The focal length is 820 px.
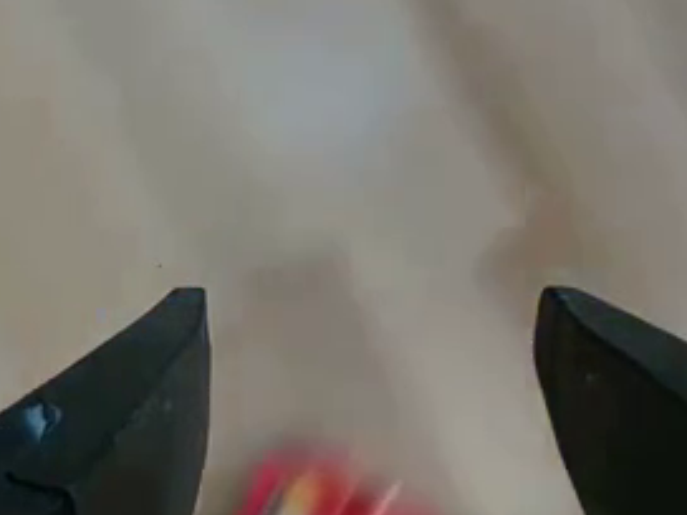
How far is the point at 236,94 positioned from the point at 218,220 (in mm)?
31

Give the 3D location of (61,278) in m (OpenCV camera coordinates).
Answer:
(-0.073, 0.005, 0.211)

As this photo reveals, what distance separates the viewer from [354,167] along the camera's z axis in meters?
0.194

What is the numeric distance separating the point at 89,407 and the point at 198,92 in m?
0.137

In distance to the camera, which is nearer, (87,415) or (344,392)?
(87,415)

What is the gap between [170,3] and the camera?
0.194 meters

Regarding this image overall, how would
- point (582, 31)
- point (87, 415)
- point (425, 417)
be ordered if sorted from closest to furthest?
point (87, 415) → point (582, 31) → point (425, 417)

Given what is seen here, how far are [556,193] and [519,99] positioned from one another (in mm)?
23

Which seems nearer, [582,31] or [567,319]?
[567,319]

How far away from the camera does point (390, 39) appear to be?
0.188 metres

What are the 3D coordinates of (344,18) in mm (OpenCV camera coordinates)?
(0, -56, 188)

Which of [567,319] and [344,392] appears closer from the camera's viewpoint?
[567,319]

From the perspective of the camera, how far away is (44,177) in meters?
0.207

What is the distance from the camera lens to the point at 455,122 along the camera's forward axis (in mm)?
189

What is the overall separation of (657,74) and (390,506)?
0.120 m

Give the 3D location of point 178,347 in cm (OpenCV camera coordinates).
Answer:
(-1.7, 0.9, 8.5)

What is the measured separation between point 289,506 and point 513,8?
13.3 centimetres

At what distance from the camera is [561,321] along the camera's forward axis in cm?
10.0

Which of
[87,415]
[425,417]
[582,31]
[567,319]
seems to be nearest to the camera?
[87,415]

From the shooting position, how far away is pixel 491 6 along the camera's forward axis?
18.3cm

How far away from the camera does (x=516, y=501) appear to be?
0.204 metres

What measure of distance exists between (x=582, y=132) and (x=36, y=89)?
0.437 ft

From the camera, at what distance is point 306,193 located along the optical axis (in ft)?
0.647
